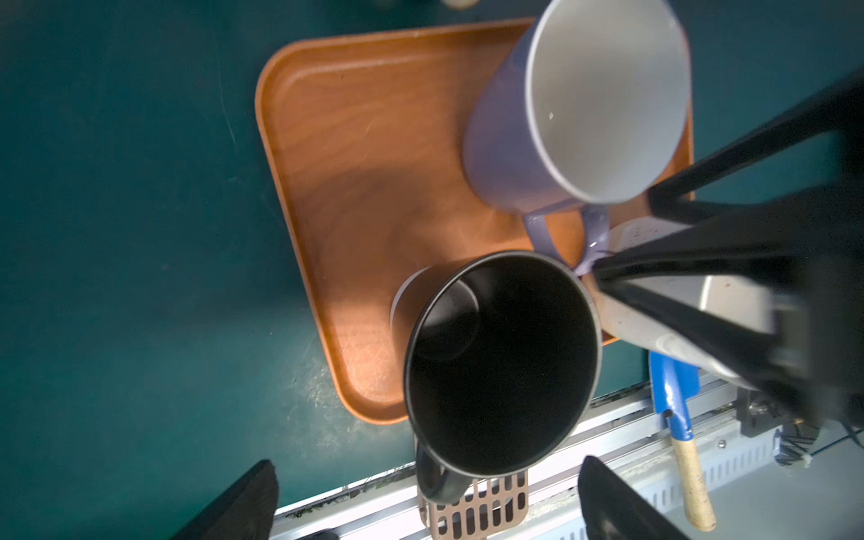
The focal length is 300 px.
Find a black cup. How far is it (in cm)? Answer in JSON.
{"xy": [500, 364], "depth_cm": 17.9}
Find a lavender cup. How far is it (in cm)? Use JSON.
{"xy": [504, 154], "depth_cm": 14.8}
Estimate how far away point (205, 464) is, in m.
0.194
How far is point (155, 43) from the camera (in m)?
0.159
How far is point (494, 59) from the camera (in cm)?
20.2
